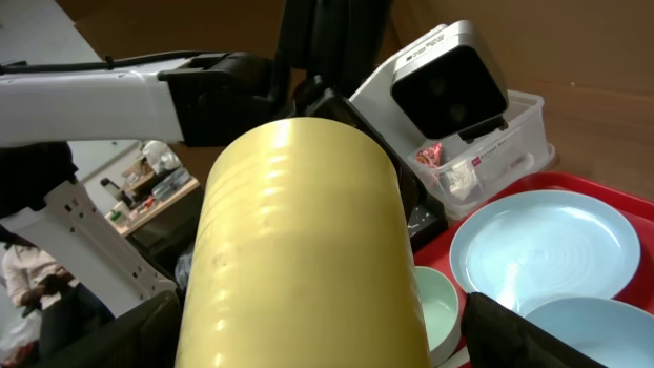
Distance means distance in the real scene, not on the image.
Between the spot at pixel x=522, y=308 and the spot at pixel x=161, y=254, the distance is 2320 millimetres.
In camera coordinates, the spot at pixel x=571, y=131 has a depth of 532 millimetres.
Measured from the camera, the spot at pixel x=161, y=254 is 2247 millimetres away.
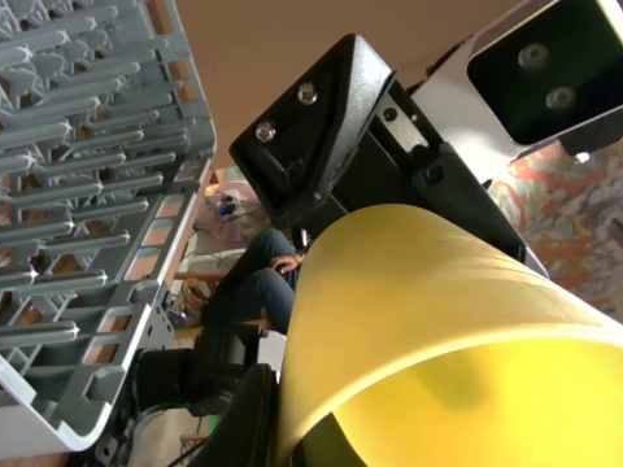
Between the spot at pixel x=273, y=340 and the spot at pixel x=611, y=420, the distance is 366 millimetres.
In camera coordinates, the spot at pixel x=75, y=145 has a depth of 423 millimetres.
Measured from the camera, the spot at pixel x=483, y=322 is 62 millimetres away.
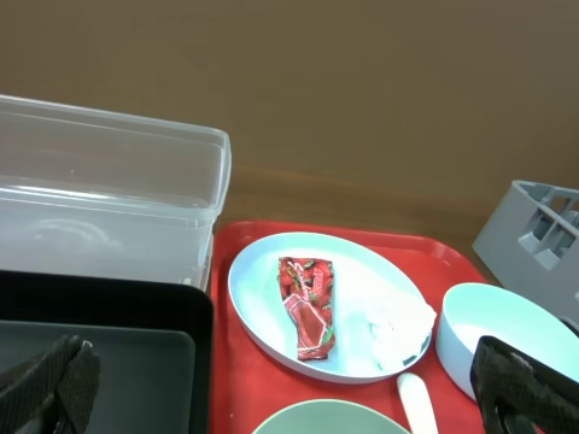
Between the spot at pixel x=300, y=245 and the spot at pixel x=434, y=263, the distance is 170 millimetres.
In camera coordinates, the spot at pixel x=216, y=297 has a depth of 331 millimetres.
Measured from the camera, the spot at pixel x=300, y=245 is 413 millimetres away.
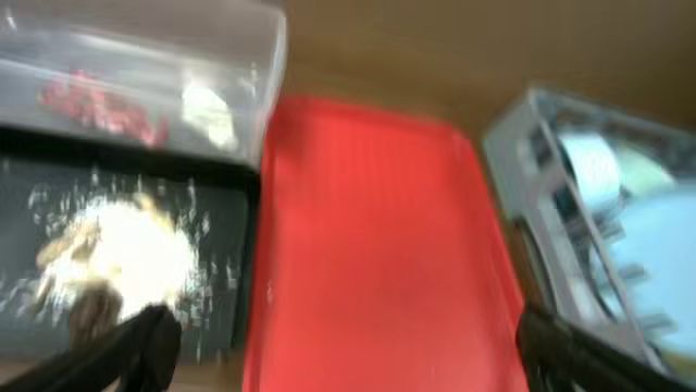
Between the spot at pixel x=75, y=249 and the spot at pixel x=467, y=20, the distance is 603 millimetres.
In camera coordinates, the spot at pixel x=404, y=257 has a depth of 394 millimetres.
Measured from the camera, the spot at pixel x=467, y=20 is 570 millimetres away.
